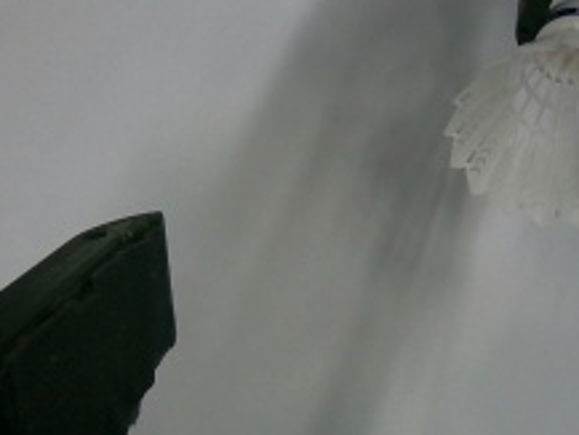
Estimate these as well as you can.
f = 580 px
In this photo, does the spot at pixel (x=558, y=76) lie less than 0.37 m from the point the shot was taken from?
Yes

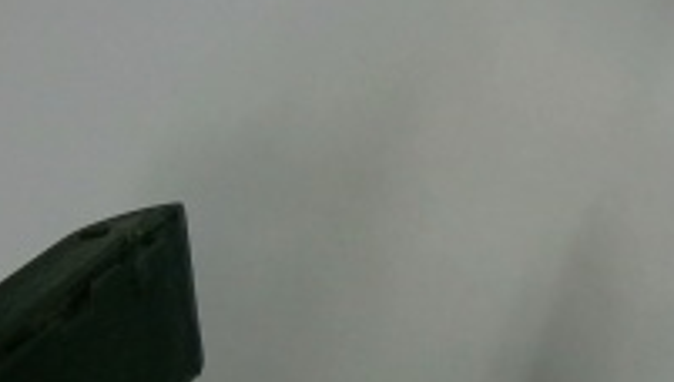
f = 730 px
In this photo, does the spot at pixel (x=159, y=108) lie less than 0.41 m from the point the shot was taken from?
Yes

